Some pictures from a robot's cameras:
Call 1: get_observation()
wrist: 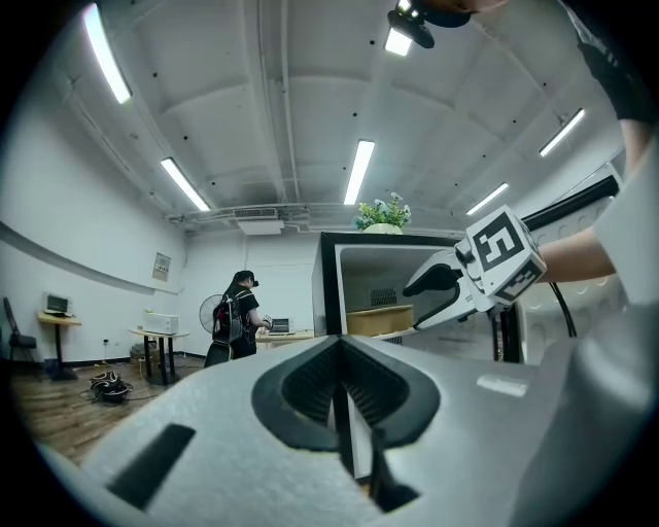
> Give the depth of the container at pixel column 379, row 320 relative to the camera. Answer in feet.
About 0.9 feet.
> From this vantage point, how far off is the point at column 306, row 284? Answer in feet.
About 11.1 feet.
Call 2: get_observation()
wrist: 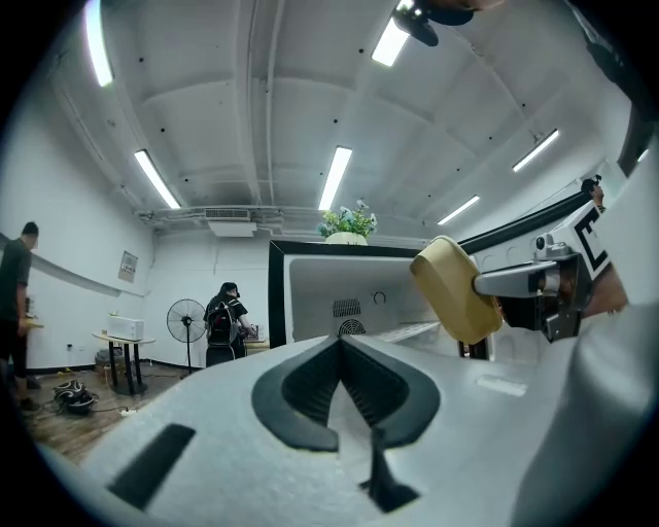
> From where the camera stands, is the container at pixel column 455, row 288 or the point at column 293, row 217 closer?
The container at pixel column 455, row 288.
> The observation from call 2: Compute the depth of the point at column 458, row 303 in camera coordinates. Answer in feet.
About 0.5 feet.
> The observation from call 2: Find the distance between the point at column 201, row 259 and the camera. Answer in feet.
About 9.3 feet.
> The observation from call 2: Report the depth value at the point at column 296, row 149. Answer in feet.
About 7.2 feet.
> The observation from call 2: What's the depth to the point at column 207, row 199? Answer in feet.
About 8.6 feet.
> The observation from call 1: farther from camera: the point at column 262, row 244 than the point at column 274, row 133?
Yes.
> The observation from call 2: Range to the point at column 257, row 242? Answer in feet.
About 11.0 feet.
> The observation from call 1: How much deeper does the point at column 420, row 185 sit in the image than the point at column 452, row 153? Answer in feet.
About 3.1 feet.
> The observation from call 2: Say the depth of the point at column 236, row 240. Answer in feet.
About 10.5 feet.
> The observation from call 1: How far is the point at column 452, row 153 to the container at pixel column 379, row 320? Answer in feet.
About 12.7 feet.
